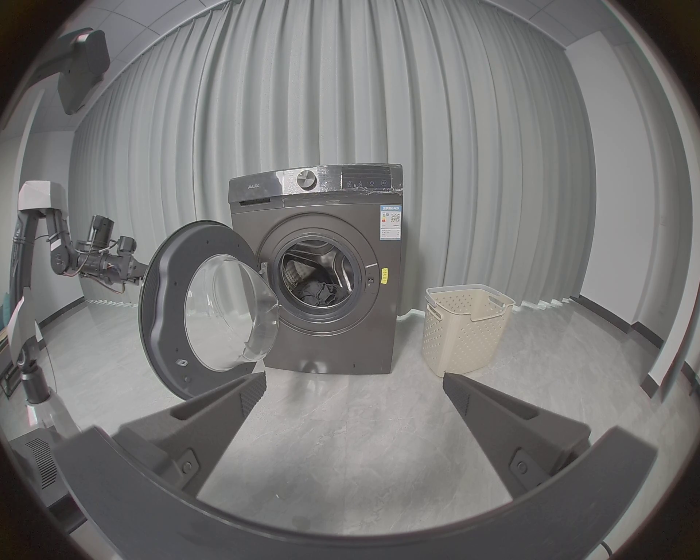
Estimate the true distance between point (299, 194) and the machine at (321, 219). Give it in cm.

10.4

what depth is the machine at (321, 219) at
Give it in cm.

58.1

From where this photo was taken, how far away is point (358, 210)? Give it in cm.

56.1

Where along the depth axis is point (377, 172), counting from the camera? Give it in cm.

52.0

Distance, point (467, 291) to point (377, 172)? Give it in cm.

73.7

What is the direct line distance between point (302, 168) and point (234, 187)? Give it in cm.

24.9

